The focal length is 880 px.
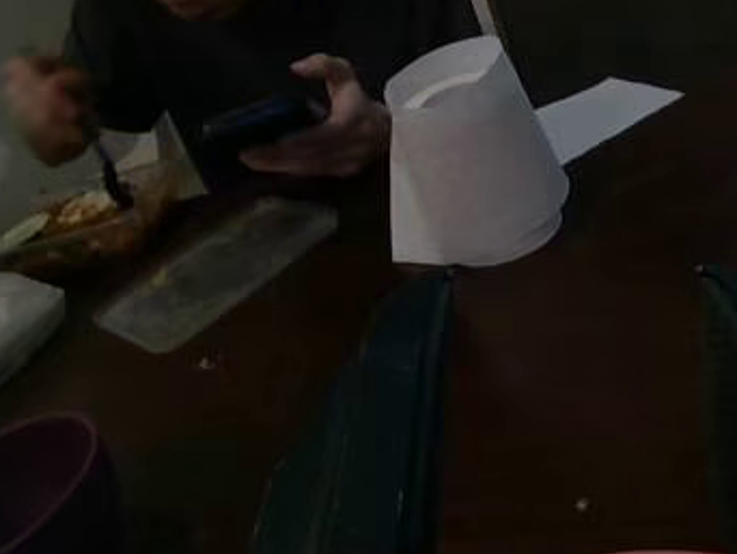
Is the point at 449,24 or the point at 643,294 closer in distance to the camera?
the point at 643,294

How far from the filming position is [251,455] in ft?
1.47

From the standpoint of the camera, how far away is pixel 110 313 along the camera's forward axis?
652mm

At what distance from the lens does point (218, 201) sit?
75.7 centimetres

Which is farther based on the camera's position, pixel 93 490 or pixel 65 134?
pixel 65 134

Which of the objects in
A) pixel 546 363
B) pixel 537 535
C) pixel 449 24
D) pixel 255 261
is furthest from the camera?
pixel 449 24

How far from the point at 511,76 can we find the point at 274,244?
24.3 centimetres

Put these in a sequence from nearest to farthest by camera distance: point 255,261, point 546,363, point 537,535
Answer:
point 537,535 < point 546,363 < point 255,261

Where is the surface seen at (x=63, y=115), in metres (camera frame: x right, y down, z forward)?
(-0.250, -0.135, 0.743)

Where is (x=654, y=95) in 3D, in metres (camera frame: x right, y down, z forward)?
(0.208, -0.131, 0.603)

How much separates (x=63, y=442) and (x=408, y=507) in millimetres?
383

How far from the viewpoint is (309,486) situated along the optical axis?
0.07m

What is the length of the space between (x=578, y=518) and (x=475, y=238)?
202mm

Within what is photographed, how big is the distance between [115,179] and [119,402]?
26.8cm

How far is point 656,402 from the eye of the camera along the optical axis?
362 mm

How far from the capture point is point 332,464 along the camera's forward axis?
0.07 meters

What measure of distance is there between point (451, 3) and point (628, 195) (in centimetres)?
39.1

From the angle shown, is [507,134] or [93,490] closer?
[93,490]

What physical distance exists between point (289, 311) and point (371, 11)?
372 millimetres

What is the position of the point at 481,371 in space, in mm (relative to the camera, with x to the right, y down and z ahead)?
(56, 46, 429)

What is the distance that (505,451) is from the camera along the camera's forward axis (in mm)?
375

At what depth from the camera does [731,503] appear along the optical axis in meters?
0.09

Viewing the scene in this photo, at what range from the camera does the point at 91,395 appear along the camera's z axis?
0.57 meters
